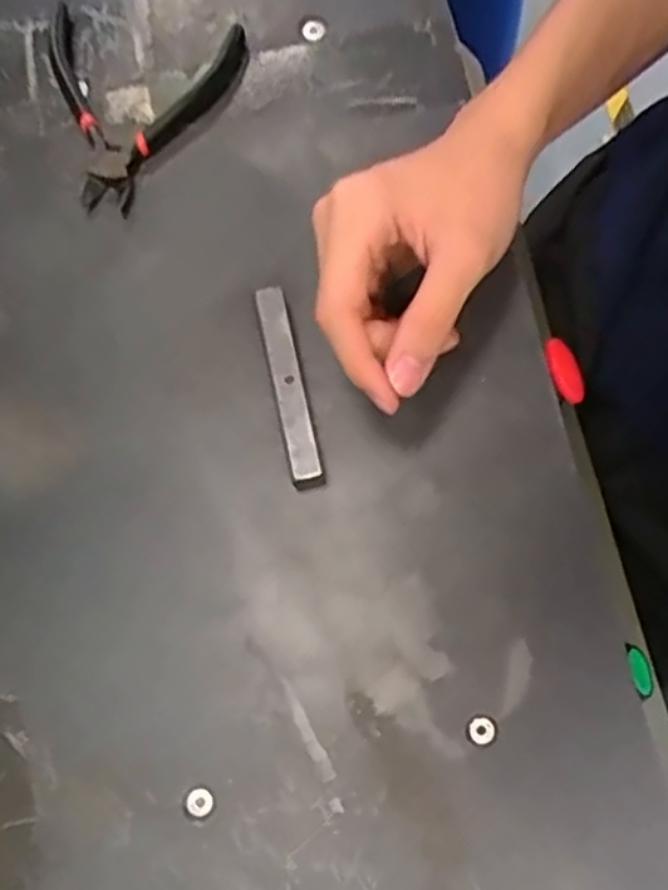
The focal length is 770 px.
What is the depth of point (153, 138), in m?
0.402
